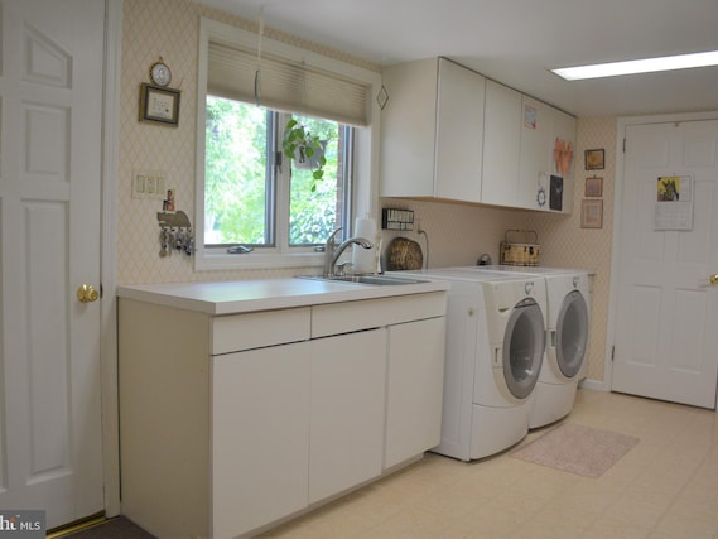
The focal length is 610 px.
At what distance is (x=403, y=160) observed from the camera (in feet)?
11.4

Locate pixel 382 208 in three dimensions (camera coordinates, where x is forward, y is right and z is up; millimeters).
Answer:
(3638, 144, 364)

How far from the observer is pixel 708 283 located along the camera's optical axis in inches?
168

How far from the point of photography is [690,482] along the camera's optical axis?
2.99 metres

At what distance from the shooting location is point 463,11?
261 cm

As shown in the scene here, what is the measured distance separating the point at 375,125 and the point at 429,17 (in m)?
0.92

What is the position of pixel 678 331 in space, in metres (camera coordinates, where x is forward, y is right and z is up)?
(4.40, 2.33, -0.45)

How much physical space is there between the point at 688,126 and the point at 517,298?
7.17ft

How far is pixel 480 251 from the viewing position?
4.62 m

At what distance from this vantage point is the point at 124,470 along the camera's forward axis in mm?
2442

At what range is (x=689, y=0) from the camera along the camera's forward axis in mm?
2378

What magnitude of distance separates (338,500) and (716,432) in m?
2.60

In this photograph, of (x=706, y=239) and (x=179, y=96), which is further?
(x=706, y=239)

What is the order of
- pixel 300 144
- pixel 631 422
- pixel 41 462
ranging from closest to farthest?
pixel 41 462, pixel 300 144, pixel 631 422

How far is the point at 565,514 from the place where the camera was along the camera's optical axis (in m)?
2.61

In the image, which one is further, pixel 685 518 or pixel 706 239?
pixel 706 239

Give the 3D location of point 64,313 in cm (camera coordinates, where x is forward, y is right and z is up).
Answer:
(227, -110, -16)

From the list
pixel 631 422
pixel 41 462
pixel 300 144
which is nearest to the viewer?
pixel 41 462

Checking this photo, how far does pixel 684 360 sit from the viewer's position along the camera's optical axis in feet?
14.4

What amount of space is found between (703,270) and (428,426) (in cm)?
255

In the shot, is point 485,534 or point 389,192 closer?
point 485,534

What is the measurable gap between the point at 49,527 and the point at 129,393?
55cm

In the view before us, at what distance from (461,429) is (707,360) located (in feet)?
7.39
